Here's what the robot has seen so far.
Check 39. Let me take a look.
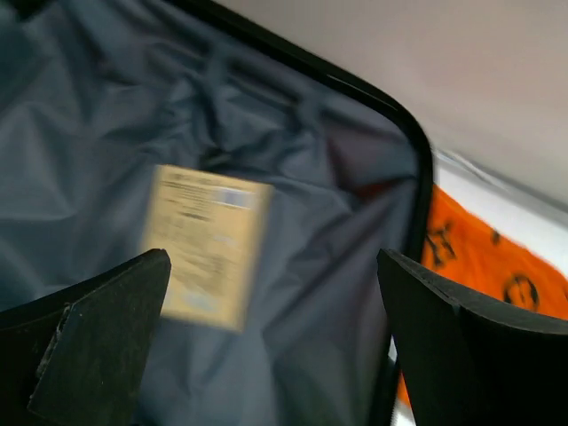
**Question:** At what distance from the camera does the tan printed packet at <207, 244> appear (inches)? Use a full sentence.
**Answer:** The tan printed packet at <207, 244> appears at a camera distance of 13.5 inches.

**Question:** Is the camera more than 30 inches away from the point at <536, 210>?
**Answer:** no

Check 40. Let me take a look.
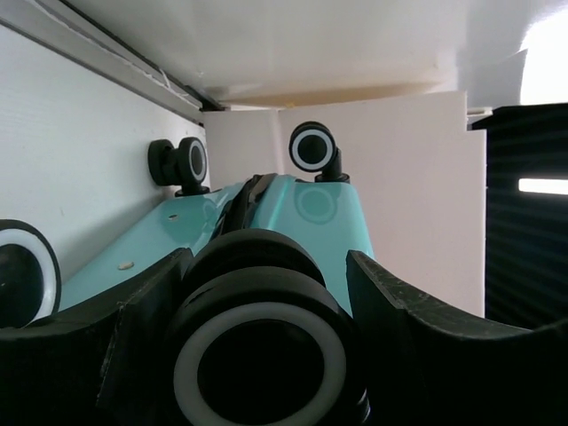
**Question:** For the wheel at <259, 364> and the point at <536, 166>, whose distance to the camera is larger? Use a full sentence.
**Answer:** Between the wheel at <259, 364> and the point at <536, 166>, the greater distance from the camera belongs to the point at <536, 166>.

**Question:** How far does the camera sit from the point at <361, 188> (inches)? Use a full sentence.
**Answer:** The point at <361, 188> sits 28.5 inches from the camera.

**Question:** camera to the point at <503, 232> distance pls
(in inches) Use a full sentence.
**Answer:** The camera depth at the point at <503, 232> is 92.8 inches.

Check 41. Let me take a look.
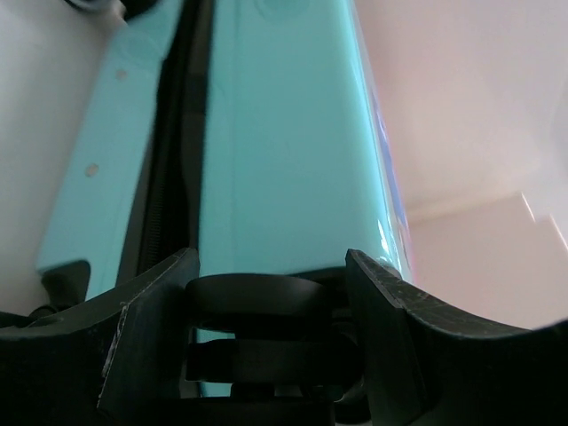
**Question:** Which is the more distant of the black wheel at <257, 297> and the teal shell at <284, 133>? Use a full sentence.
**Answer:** Between the teal shell at <284, 133> and the black wheel at <257, 297>, the one that lies farther from the camera is the teal shell.

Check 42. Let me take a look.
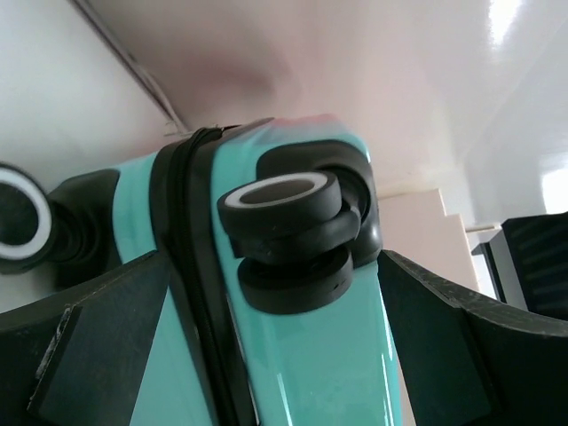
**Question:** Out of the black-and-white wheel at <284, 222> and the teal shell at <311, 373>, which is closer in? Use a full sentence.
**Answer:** Between the black-and-white wheel at <284, 222> and the teal shell at <311, 373>, the one closer to the camera is the black-and-white wheel.

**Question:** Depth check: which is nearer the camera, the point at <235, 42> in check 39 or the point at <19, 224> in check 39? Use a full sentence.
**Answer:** Between the point at <235, 42> in check 39 and the point at <19, 224> in check 39, the lens is nearest to the point at <19, 224> in check 39.

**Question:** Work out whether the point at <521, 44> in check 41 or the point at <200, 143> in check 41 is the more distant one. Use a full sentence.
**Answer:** Comparing the point at <200, 143> in check 41 and the point at <521, 44> in check 41, the more distant object is the point at <521, 44> in check 41.

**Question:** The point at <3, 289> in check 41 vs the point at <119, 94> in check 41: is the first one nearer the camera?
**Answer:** yes

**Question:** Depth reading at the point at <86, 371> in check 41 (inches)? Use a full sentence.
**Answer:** In camera coordinates, the point at <86, 371> in check 41 has a depth of 2.5 inches.

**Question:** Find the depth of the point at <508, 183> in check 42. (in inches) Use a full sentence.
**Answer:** The image puts the point at <508, 183> in check 42 at a depth of 40.9 inches.

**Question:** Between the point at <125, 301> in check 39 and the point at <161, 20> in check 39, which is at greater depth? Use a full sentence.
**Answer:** Out of the point at <125, 301> in check 39 and the point at <161, 20> in check 39, the one further from the camera is the point at <161, 20> in check 39.

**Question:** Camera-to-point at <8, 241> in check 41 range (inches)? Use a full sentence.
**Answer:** From the lens, the point at <8, 241> in check 41 is about 8.9 inches away.

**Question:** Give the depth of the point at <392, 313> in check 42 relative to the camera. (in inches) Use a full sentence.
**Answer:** From the lens, the point at <392, 313> in check 42 is about 5.1 inches away.

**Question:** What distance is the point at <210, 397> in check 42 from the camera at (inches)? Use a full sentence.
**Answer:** The distance from the camera to the point at <210, 397> in check 42 is 8.8 inches.

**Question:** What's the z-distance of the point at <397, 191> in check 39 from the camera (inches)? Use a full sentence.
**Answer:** The estimated depth of the point at <397, 191> in check 39 from the camera is 14.5 inches.

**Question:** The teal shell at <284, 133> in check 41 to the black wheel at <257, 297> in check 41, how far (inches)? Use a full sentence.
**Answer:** distance from the teal shell at <284, 133> in check 41 to the black wheel at <257, 297> in check 41 is roughly 4.7 inches

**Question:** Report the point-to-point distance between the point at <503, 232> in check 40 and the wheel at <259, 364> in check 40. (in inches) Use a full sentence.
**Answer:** The vector from the point at <503, 232> in check 40 to the wheel at <259, 364> in check 40 has a length of 106.9 inches.

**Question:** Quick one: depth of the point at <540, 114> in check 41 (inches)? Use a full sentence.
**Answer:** The range from the camera to the point at <540, 114> in check 41 is 26.9 inches.

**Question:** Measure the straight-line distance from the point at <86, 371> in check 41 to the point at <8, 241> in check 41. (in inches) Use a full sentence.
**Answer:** A string stretched from the point at <86, 371> in check 41 to the point at <8, 241> in check 41 would measure 8.5 inches.

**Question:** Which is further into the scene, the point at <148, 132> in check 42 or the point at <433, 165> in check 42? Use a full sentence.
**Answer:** Of the point at <148, 132> in check 42 and the point at <433, 165> in check 42, the camera is farther from the point at <433, 165> in check 42.

